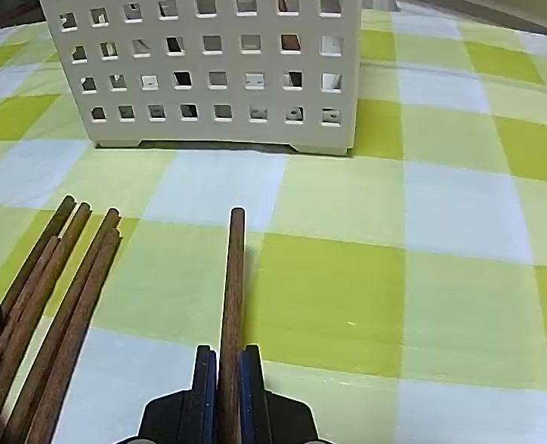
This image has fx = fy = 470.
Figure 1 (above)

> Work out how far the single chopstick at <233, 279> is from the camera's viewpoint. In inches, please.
6.3 inches
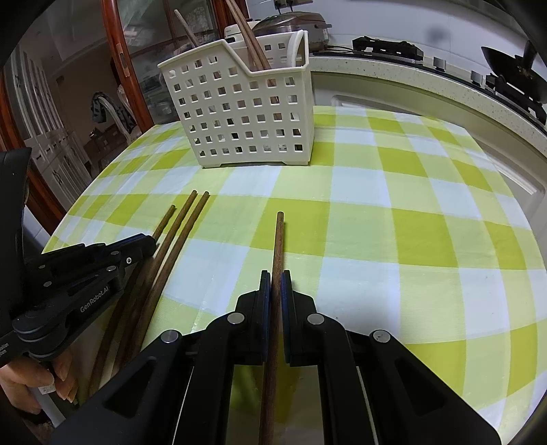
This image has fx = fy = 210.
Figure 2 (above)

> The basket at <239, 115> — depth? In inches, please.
7.6 inches
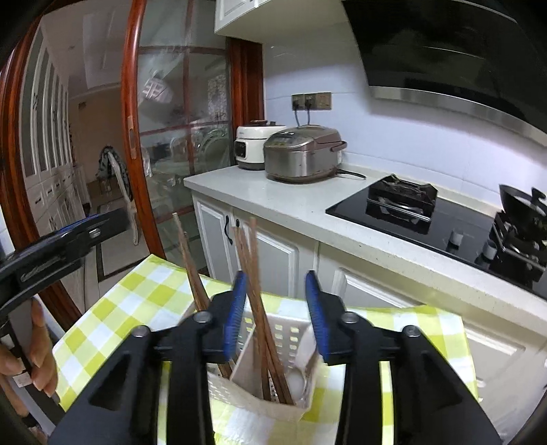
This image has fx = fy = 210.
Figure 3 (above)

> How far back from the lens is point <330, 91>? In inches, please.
34.9 inches
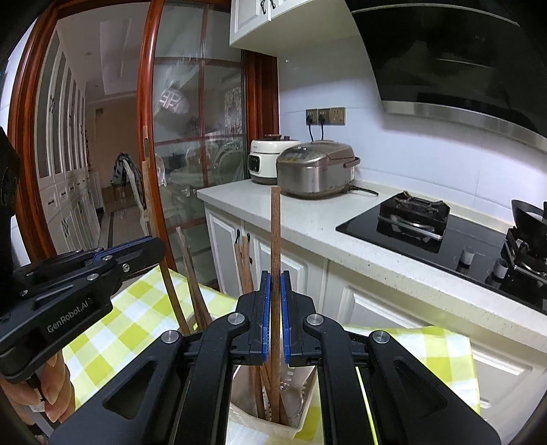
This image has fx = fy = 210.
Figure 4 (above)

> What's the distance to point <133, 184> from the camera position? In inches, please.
69.5 inches
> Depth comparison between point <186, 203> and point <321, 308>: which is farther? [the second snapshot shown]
point <186, 203>
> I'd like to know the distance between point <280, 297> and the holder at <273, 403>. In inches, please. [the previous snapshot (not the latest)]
10.8 inches
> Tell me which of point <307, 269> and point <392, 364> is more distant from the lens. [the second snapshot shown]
point <307, 269>
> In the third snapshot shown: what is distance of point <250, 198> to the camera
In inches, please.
26.5 inches
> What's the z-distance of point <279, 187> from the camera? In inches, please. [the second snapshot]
8.2 inches
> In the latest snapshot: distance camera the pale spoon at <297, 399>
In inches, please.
6.9 inches
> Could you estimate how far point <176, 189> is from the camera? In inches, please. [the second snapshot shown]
9.5 inches
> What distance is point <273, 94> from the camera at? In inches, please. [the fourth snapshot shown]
46.7 inches
